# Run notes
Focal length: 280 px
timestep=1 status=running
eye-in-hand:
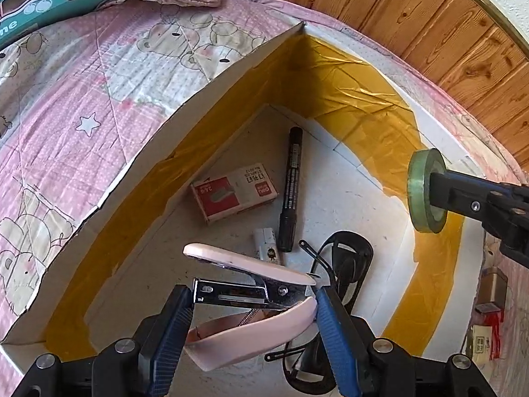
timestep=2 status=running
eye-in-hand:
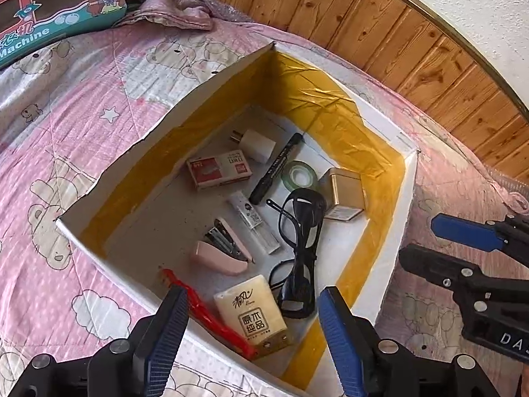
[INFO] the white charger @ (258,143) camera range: 35 cm
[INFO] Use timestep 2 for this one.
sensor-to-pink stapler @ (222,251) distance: 27 cm
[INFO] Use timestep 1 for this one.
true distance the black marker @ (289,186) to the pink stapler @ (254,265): 16 cm
